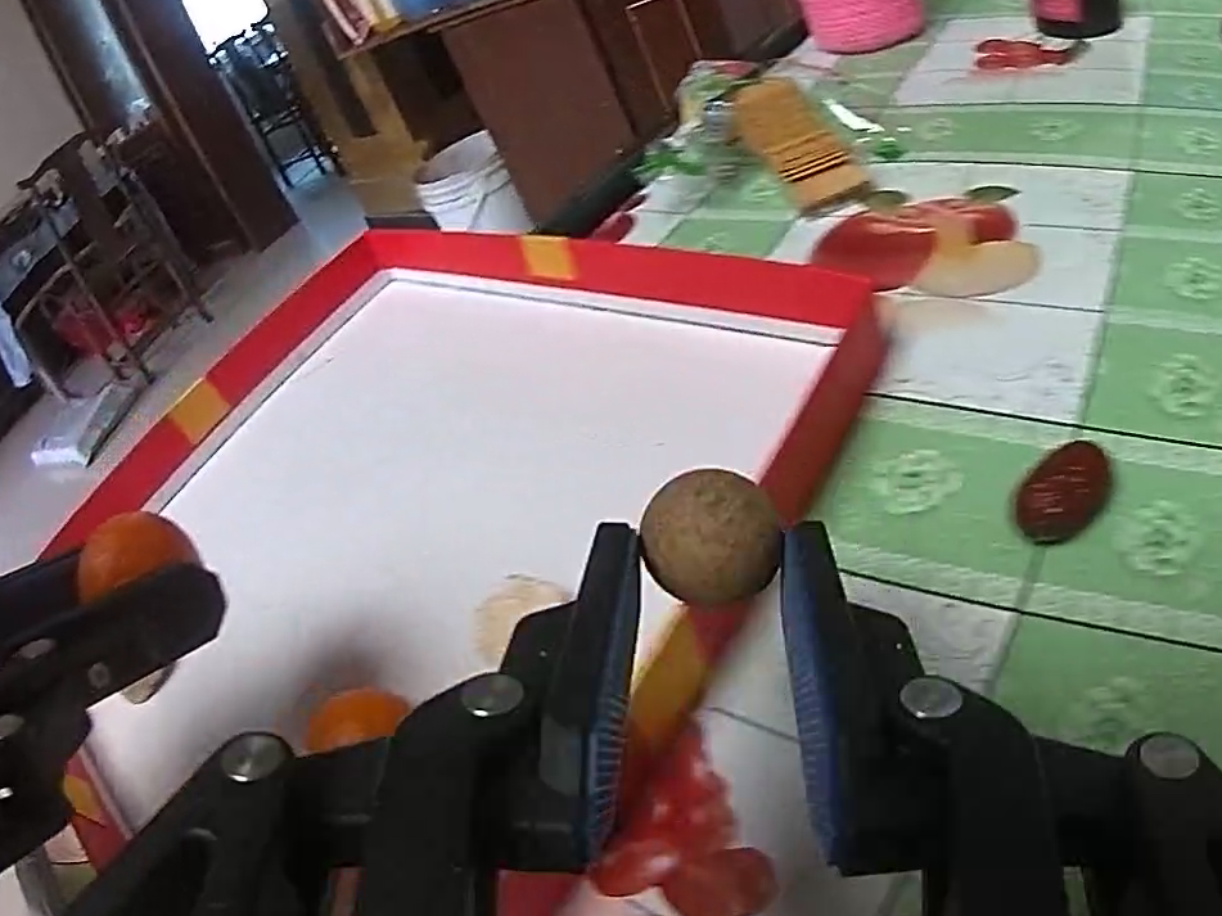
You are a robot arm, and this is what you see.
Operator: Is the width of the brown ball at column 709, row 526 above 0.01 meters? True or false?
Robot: true
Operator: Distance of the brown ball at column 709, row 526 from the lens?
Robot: Maybe 0.109 meters.
